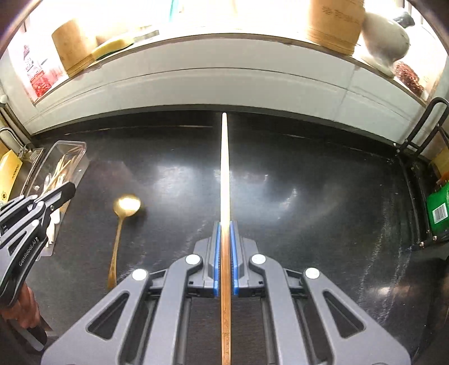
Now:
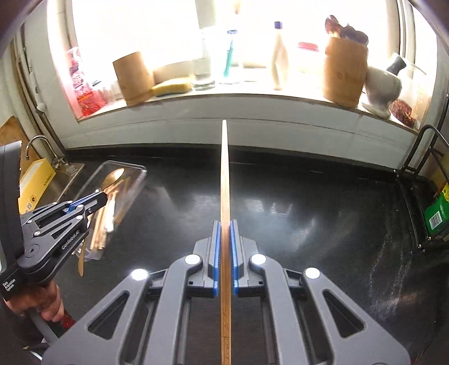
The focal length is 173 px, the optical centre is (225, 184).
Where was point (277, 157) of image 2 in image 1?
[242, 116]
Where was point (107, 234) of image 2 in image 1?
[54, 226]
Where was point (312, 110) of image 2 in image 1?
[289, 54]
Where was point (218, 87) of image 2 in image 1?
[163, 35]
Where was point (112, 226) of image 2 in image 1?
[59, 216]
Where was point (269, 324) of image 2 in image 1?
on the gripper
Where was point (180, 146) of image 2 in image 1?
[126, 113]
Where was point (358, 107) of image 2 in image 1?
[354, 56]
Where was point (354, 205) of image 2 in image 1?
[345, 181]
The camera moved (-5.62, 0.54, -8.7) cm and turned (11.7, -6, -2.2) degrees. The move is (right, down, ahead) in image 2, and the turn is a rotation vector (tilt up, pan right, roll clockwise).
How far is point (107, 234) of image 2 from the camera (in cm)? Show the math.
Match in image 1: (54, 226)
Lens distortion: too large to triangulate
Depth ≈ 31.8 cm
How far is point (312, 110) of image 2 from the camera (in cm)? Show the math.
Match in image 1: (289, 54)
Lens distortion: too large to triangulate
Depth ≈ 29.1 cm
